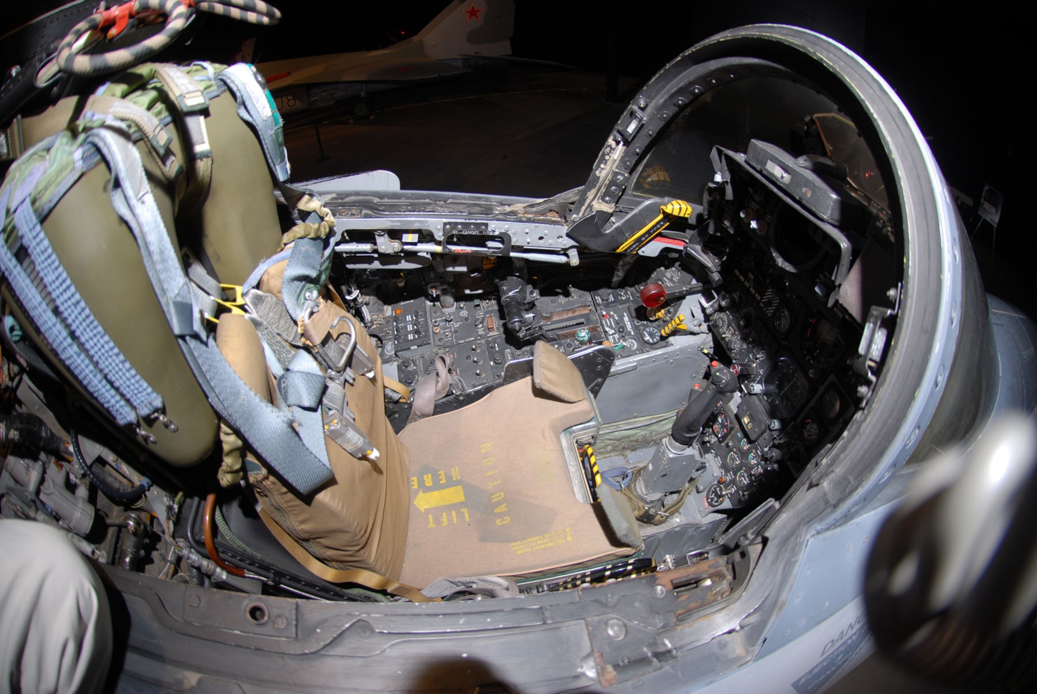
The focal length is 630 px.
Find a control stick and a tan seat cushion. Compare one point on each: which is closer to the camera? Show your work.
Control stick: pixel (703, 404), depth ≈ 116.9 cm
Tan seat cushion: pixel (355, 486), depth ≈ 90.7 cm
Comparison: 90.7 < 116.9
Closer: tan seat cushion
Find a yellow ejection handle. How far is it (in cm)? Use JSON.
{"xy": [656, 225], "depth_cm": 118.4}
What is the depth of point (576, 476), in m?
1.129
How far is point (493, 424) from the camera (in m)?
1.202
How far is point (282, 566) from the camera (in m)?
0.923
